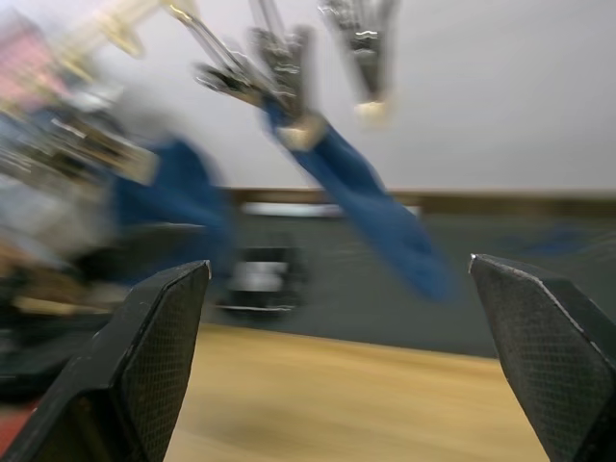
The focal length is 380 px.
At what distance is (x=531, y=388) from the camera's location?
76mm

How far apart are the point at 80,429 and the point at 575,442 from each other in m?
0.080

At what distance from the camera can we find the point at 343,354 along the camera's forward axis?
1.042 feet

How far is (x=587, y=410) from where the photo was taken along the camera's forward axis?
6.1 cm

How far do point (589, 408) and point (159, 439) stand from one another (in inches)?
2.94

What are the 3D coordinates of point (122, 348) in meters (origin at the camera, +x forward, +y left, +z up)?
(0.061, 0.031, -0.020)

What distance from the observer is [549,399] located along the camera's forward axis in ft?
0.230

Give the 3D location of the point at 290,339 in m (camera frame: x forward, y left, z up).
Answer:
(0.346, 0.017, -0.103)

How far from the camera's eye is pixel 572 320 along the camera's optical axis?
2.55 inches

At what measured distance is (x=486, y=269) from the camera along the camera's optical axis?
0.316 ft

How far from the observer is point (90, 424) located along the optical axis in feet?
0.184

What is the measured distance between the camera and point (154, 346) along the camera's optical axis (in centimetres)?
6.8

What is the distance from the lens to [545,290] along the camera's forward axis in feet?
0.243

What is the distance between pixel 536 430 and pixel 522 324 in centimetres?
2.1

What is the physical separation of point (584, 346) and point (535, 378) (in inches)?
0.65

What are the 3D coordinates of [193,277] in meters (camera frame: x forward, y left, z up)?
(0.093, 0.028, -0.012)
